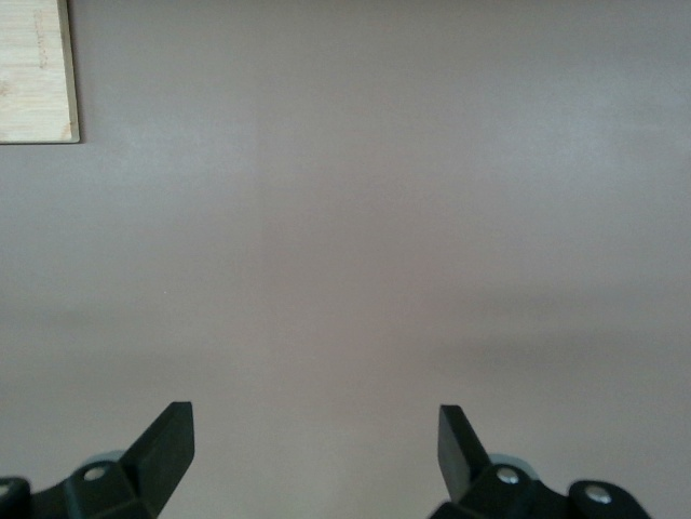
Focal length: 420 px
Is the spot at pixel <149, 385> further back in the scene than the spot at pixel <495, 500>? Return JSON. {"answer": true}
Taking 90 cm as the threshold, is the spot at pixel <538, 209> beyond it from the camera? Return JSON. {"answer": false}
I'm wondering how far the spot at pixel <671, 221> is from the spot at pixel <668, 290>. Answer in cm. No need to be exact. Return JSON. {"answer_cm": 9}
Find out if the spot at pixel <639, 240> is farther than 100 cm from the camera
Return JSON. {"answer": false}
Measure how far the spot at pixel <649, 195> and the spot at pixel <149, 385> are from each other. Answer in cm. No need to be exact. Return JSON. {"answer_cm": 73}
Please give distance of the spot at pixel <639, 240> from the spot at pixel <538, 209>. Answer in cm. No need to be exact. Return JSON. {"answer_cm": 15}
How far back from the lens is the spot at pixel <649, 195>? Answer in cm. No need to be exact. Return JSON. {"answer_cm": 55}
